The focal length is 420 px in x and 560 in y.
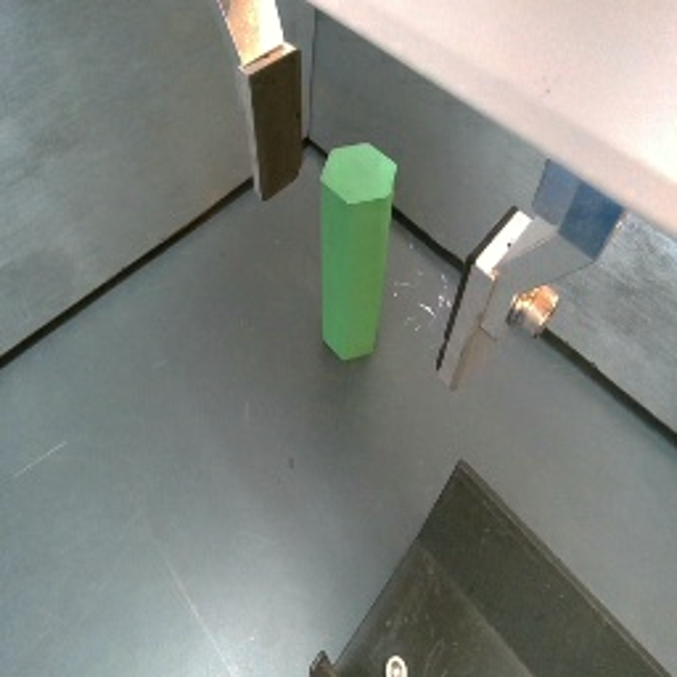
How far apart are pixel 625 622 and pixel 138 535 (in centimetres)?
25.8

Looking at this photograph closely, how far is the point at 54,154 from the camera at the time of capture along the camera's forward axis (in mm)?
283

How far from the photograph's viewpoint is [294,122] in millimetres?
141

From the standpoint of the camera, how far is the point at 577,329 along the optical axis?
27.3 cm

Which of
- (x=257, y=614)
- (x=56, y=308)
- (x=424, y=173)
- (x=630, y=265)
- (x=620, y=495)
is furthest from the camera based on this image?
(x=424, y=173)

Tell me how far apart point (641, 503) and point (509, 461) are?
0.075 metres

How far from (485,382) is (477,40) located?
230mm

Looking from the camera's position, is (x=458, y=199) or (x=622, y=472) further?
(x=458, y=199)

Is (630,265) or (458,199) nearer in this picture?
(630,265)

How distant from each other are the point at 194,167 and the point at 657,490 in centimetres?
36.1

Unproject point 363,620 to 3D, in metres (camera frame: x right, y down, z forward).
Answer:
(0.017, 0.106, 0.209)

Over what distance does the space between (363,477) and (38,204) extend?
0.842ft

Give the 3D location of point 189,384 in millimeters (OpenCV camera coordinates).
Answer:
(-93, 21, 273)

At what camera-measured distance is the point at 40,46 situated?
0.277 m

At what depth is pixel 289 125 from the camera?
140mm

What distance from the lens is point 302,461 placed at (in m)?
0.248

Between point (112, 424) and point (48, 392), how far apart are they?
1.98 inches

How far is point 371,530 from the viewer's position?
23.0 cm

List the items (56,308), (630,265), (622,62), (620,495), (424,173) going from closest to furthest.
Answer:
(622,62)
(620,495)
(630,265)
(56,308)
(424,173)

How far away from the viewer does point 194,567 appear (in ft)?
0.722

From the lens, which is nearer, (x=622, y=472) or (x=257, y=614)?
(x=257, y=614)

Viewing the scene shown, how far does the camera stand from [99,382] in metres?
0.273

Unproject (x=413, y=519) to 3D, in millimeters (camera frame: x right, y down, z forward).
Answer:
(47, 75, 233)
